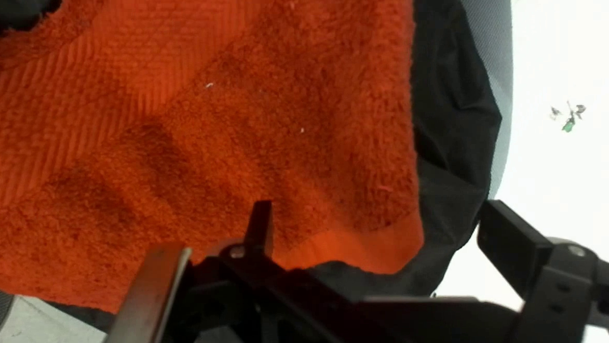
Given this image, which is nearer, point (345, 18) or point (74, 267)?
point (345, 18)

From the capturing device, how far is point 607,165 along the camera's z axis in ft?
2.820

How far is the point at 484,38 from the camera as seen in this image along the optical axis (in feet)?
1.173

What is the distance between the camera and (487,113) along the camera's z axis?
0.258 m

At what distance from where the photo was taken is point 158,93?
199mm

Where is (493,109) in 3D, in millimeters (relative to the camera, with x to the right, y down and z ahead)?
(130, -42, 261)

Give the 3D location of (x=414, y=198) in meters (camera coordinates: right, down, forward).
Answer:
(0.044, 0.011, 0.151)

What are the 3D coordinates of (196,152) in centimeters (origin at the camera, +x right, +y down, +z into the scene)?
(-5.7, -1.0, 20.2)

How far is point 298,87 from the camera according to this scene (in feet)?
0.595

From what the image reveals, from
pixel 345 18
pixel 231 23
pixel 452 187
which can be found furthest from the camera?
pixel 452 187

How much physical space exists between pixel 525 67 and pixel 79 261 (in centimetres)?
93.5

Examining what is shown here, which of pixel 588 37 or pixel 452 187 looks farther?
pixel 588 37

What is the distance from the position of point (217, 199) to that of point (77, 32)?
0.359ft

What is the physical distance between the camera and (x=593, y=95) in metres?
0.835

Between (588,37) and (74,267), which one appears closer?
(74,267)

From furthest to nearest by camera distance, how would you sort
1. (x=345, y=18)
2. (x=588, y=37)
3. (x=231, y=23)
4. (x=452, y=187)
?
(x=588, y=37), (x=452, y=187), (x=231, y=23), (x=345, y=18)

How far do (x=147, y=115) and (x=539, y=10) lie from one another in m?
0.907

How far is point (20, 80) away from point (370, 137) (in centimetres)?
16.8

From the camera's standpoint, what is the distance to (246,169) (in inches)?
7.87

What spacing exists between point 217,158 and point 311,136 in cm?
5.3

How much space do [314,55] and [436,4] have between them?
0.159 meters

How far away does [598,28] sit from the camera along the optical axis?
31.01 inches

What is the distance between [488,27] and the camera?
359 millimetres
